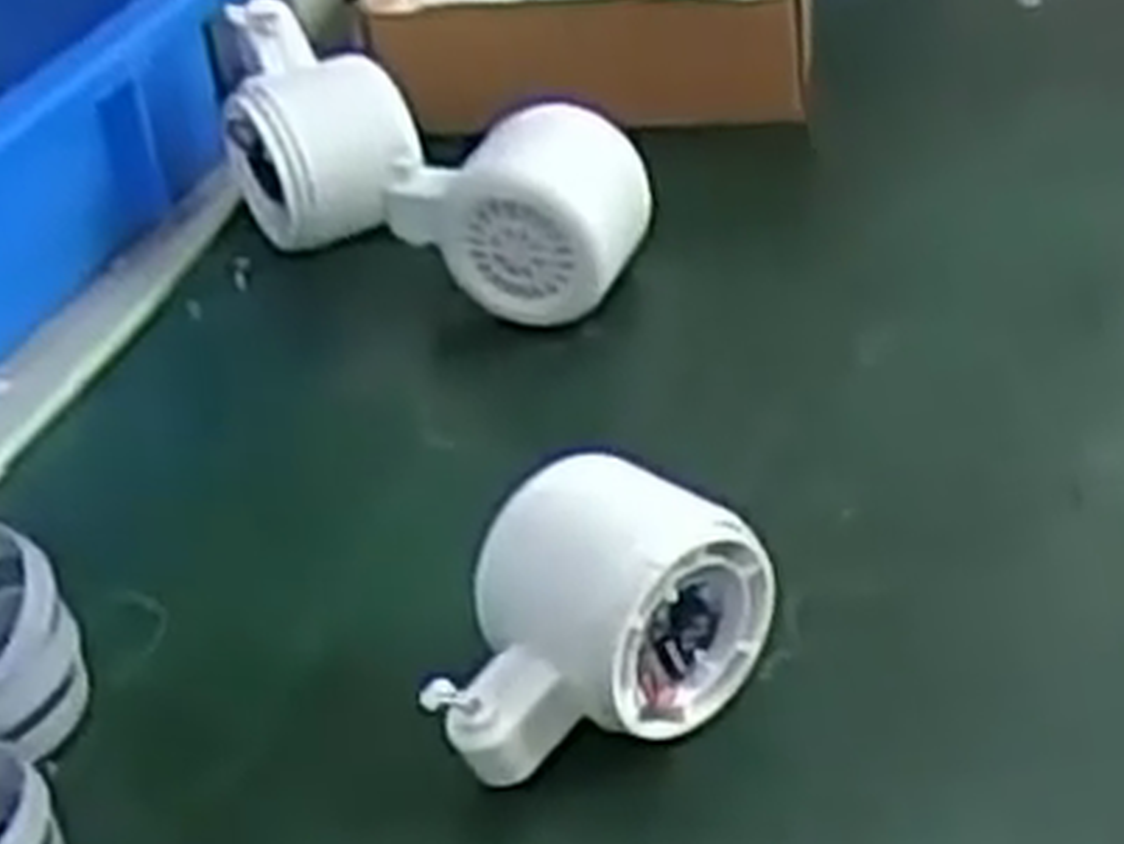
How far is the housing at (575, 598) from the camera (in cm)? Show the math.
Endpoints: (630, 461), (490, 787)
Actual size ≈ 8.7 cm
Size in the image = √((630 - 490)² + (787 - 461)²) = 355 px
Focal length ≈ 1890 px
Depth = focal length × actual size / size in the image = 1890 × 8.7 / 355 = 46.3 cm
